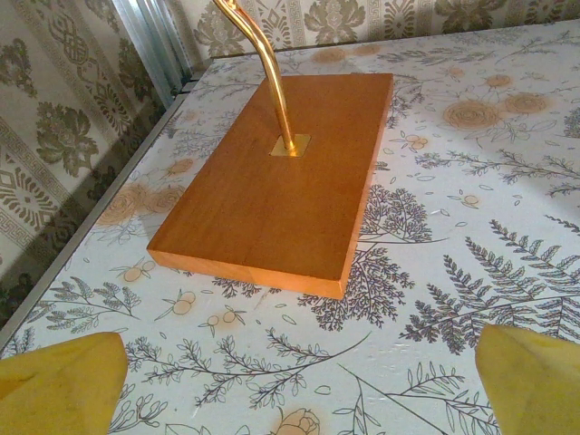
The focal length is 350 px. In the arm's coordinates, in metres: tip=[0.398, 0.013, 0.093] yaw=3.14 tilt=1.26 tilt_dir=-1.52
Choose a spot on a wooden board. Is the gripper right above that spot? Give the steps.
Wooden board: pixel (265, 219)
Spot straight below the gripper: (329, 428)
Error right in the picture ~ -0.027 m
Error up in the picture ~ 0.106 m
Picture right, in the arm's axes = (cos(yaw), sin(yaw)) = (cos(3.14), sin(3.14)) = (-1.000, 0.002)
Picture up, in the arm's axes = (-sin(yaw), cos(yaw)) = (-0.002, -1.000)
Move = error right * picture right + error up * picture up = -0.027 * (-1.000, 0.002) + 0.106 * (-0.002, -1.000) = (0.027, -0.106) m
Target = tip + move = (0.398, 0.013) + (0.027, -0.106) = (0.425, -0.093) m
Distance to move = sqrt(0.027**2 + (-0.106)**2) = 0.109 m
Lined up (within 0.02 m)? 0.109 >= 0.02, so no
